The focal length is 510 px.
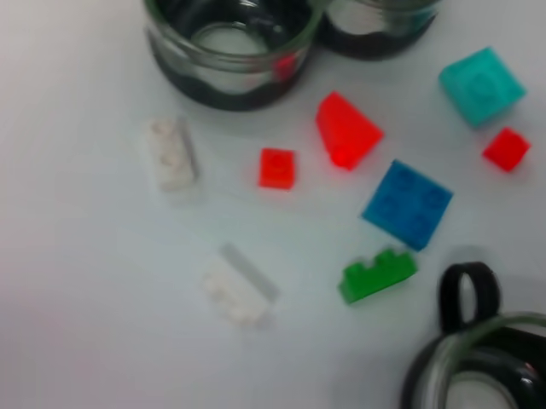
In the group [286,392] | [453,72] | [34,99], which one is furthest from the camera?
[453,72]

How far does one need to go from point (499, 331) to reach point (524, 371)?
0.020 m

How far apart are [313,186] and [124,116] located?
3.70 inches

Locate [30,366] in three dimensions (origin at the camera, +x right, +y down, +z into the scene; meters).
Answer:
(-0.096, 0.062, 0.202)

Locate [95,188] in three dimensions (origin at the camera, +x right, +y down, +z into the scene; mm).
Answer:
(-80, -8, 229)

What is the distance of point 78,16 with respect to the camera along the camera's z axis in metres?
0.257

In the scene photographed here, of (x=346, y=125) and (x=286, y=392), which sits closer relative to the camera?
(x=286, y=392)

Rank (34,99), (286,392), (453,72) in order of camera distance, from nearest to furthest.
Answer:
(286,392), (34,99), (453,72)

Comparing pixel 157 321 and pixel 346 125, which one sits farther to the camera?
pixel 346 125

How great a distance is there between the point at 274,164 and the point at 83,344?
0.363 feet

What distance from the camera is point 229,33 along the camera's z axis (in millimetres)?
260

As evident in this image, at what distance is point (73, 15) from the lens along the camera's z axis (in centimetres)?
25.7

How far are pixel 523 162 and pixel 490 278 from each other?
77 millimetres

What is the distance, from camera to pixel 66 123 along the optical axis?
0.237m

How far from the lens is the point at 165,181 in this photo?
0.228 m

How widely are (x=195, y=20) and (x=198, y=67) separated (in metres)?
0.051

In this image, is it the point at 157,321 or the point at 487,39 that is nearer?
the point at 157,321

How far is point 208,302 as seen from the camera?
219mm

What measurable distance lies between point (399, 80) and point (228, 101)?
0.097 metres

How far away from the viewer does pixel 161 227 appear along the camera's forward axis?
227 mm

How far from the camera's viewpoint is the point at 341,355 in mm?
220

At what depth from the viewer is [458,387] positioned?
0.220 meters

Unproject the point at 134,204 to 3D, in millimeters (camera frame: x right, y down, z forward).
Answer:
(-64, -1, 229)
